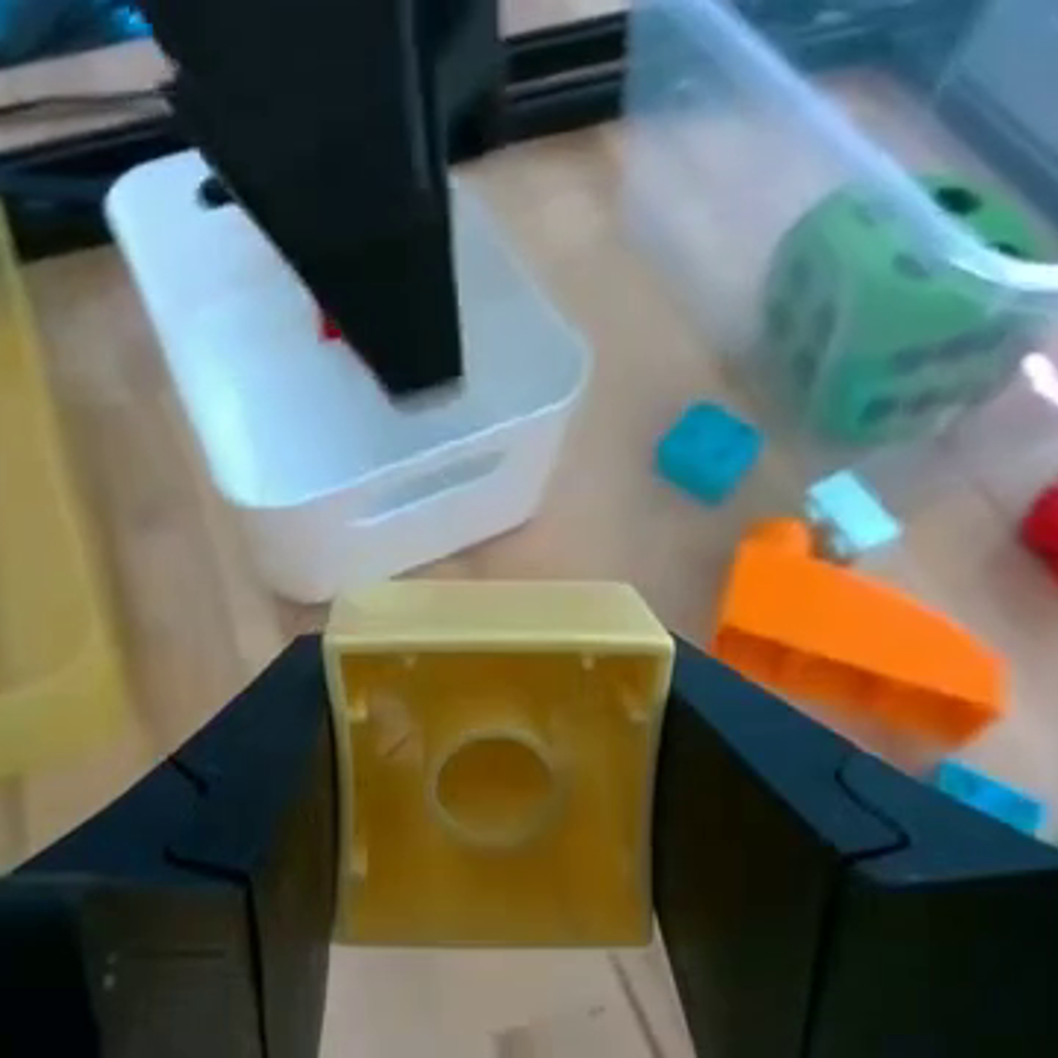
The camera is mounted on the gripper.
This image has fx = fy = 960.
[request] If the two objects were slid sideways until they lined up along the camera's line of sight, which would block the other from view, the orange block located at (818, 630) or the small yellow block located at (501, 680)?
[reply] The small yellow block
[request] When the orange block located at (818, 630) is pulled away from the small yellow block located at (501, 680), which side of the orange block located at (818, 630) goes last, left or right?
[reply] Left
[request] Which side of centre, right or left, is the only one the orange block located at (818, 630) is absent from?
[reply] Left
